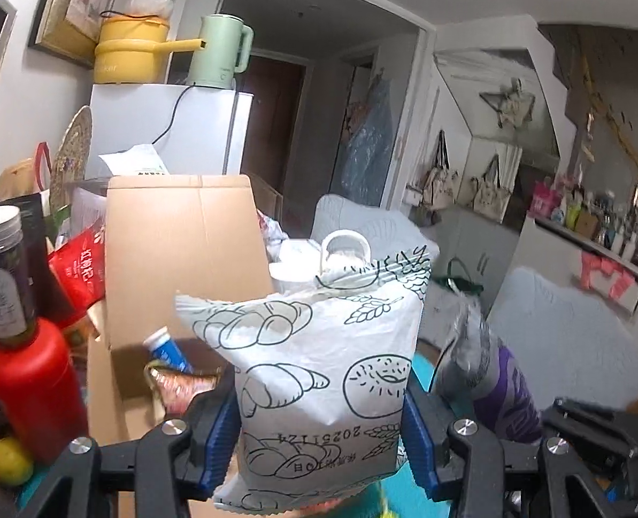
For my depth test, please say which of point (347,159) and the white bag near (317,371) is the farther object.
point (347,159)

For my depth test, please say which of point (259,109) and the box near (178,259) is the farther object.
point (259,109)

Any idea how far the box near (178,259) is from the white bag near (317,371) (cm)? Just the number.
36.6

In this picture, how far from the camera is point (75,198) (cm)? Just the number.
45.0

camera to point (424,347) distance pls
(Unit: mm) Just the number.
1592

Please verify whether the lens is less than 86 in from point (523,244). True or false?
True

